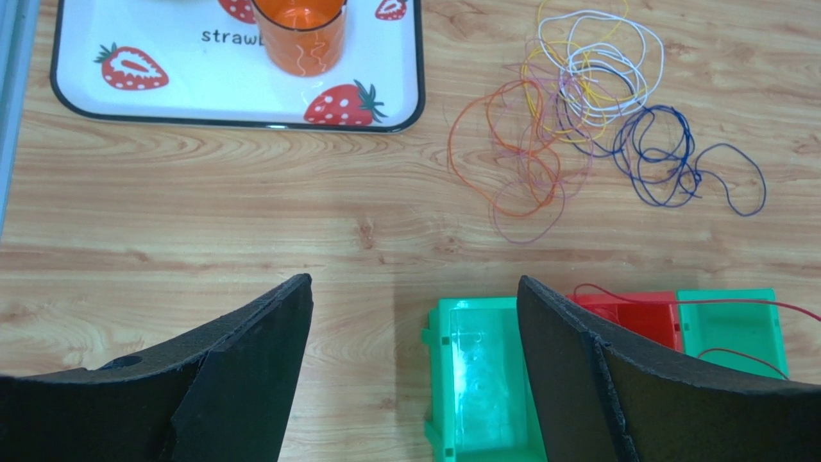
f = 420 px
For the part of the red plastic bin seen at (651, 319) to be kept by the crop, which half of the frame should be trimmed off, right or left? Left.
Counting everything to the gripper's left as seen by the camera, is the orange mug one of the things counted? Yes.
